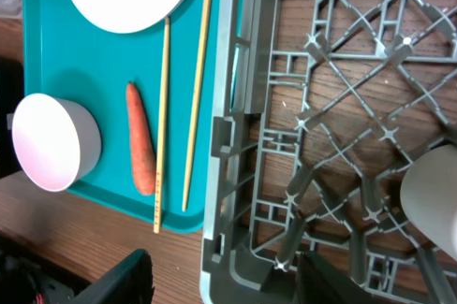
1. Were the carrot moved across to the gripper's other side, would it appear left of the gripper in the image?
no
2. One statement says the carrot is right of the image centre; another says it is left. Which should be rejected, the first or the second?
the first
3. With pixel x increasing to the right, is the teal tray seen at 83,61's x-coordinate minus the image centre's x negative or positive?
negative
